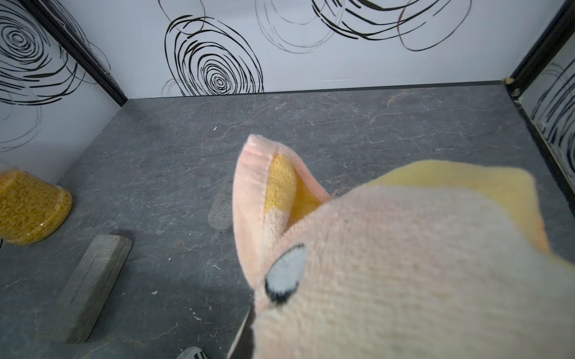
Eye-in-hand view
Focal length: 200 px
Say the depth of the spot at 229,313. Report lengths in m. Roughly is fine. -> 0.32 metres
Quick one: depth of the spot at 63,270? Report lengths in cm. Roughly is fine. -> 42 centimetres
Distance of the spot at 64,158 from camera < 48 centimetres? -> no
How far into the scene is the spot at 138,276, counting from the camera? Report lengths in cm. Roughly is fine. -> 38 centimetres
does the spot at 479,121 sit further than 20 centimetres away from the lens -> yes
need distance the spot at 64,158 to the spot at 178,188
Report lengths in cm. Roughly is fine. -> 47 centimetres
